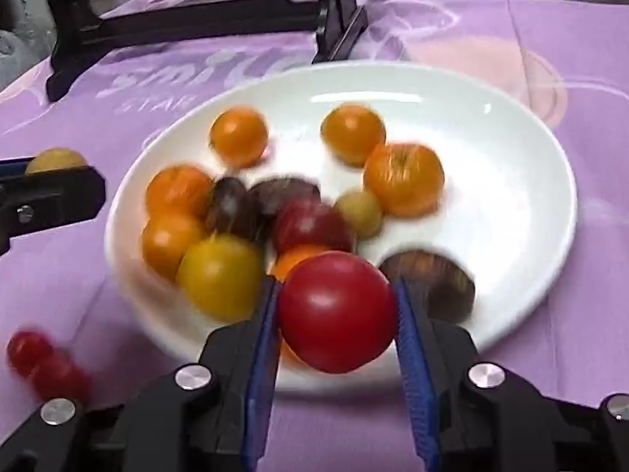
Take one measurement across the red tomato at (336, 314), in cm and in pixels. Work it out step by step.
Actual size ≈ 3.1 cm
Opposite edges: (336, 249), (336, 374)
Apparent size = 374 - 249 = 125 px
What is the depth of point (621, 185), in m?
0.234
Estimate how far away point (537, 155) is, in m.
0.244
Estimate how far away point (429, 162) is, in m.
0.238
